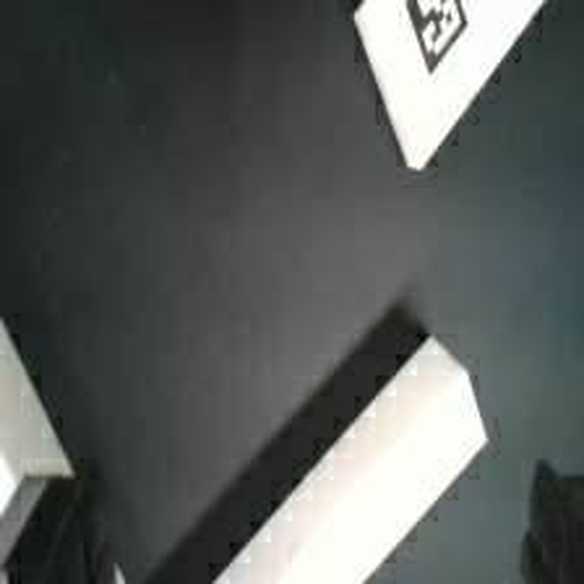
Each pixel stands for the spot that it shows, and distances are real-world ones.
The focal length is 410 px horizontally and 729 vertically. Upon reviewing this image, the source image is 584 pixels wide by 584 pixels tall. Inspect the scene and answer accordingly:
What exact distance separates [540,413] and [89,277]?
0.216 metres

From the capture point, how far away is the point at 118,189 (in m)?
0.166

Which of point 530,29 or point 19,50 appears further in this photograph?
point 530,29

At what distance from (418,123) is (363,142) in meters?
0.023

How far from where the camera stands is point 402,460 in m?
0.169

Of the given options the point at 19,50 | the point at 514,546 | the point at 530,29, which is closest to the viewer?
the point at 19,50

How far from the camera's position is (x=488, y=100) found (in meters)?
0.187

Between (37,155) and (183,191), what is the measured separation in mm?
55

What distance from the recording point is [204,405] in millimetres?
182

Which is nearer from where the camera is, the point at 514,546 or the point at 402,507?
the point at 402,507

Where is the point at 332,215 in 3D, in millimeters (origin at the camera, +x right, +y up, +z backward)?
(16, 18, -182)

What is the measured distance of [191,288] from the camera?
0.575 ft

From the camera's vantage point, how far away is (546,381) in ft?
0.686

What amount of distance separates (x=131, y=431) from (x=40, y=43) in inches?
3.67

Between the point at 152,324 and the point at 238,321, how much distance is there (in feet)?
0.118

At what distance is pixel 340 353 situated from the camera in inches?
7.47

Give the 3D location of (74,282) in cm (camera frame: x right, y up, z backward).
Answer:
(-9.0, 0.1, -16.7)

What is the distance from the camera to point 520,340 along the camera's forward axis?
20.4cm

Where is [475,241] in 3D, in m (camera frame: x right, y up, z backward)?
(0.084, 0.012, -0.194)

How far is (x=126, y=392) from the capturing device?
0.577 ft

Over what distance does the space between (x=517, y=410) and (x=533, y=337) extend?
0.072 ft

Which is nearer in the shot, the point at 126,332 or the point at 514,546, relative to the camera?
the point at 126,332

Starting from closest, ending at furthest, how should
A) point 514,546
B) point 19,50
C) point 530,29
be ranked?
point 19,50 < point 530,29 < point 514,546
